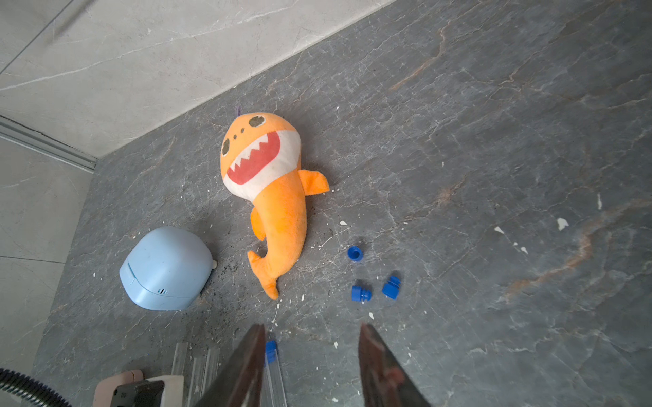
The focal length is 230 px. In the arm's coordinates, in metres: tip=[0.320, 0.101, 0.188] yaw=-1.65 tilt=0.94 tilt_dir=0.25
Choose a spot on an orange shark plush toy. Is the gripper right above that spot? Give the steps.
Orange shark plush toy: at (278, 211)
Spot straight below the gripper: (380, 319)
Gap right in the picture ≈ -0.098 m
Gap up in the picture ≈ 0.107 m
Picture right, in the arm's axes = (cos(yaw), sin(yaw)) = (cos(-1.65), sin(-1.65)) = (-0.079, -0.997)
Picture up, in the arm's axes = (-sin(yaw), cos(yaw)) = (0.997, -0.079)
Move = gap right × picture right + gap up × picture up = -0.098 × (-0.079, -0.997) + 0.107 × (0.997, -0.079) = (0.114, 0.089) m
New position = tip + move = (0.320, 0.101) + (0.114, 0.089) = (0.434, 0.190) m
Distance to move = √(0.114² + 0.089²) = 0.145 m
Lined up (within 0.02 m)? 0.145 ≥ 0.02, so no
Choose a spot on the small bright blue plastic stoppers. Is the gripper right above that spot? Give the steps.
Small bright blue plastic stoppers: at (360, 293)
Spot straight below the gripper: (380, 319)
Gap right in the picture ≈ -0.017 m
Gap up in the picture ≈ 0.024 m
Picture right, in the arm's axes = (cos(yaw), sin(yaw)) = (cos(-1.65), sin(-1.65)) = (-0.079, -0.997)
Picture up, in the arm's axes = (-sin(yaw), cos(yaw)) = (0.997, -0.079)
Move = gap right × picture right + gap up × picture up = -0.017 × (-0.079, -0.997) + 0.024 × (0.997, -0.079) = (0.025, 0.015) m
New position = tip + move = (0.320, 0.101) + (0.025, 0.015) = (0.345, 0.116) m
Distance to move = √(0.025² + 0.015²) = 0.029 m
Lined up (within 0.02 m)? 0.029 ≥ 0.02, so no
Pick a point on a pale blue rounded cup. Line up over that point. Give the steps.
Pale blue rounded cup: at (165, 267)
Spot straight below the gripper: (380, 319)
Gap right in the picture ≈ -0.244 m
Gap up in the picture ≈ 0.051 m
Picture right, in the arm's axes = (cos(yaw), sin(yaw)) = (cos(-1.65), sin(-1.65)) = (-0.079, -0.997)
Picture up, in the arm's axes = (-sin(yaw), cos(yaw)) = (0.997, -0.079)
Move = gap right × picture right + gap up × picture up = -0.244 × (-0.079, -0.997) + 0.051 × (0.997, -0.079) = (0.070, 0.239) m
New position = tip + move = (0.320, 0.101) + (0.070, 0.239) = (0.390, 0.340) m
Distance to move = √(0.070² + 0.239²) = 0.249 m
Lined up already (within 0.02 m)? 0.249 ≥ 0.02, so no
